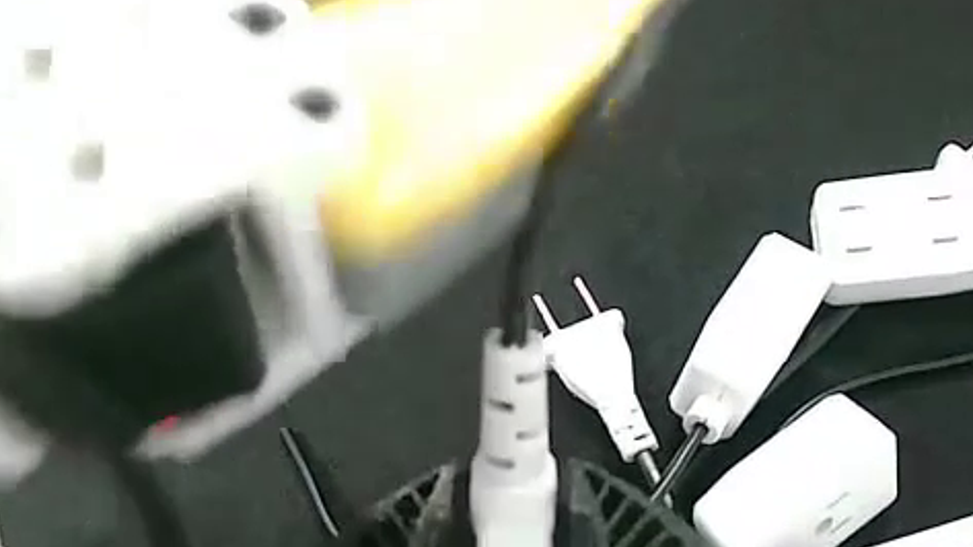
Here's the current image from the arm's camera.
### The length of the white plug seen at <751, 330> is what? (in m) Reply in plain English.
My estimate is 0.055 meters.

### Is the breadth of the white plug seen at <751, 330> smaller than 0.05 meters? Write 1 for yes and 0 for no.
1

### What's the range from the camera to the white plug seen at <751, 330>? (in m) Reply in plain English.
The white plug seen at <751, 330> sits about 0.229 meters away.

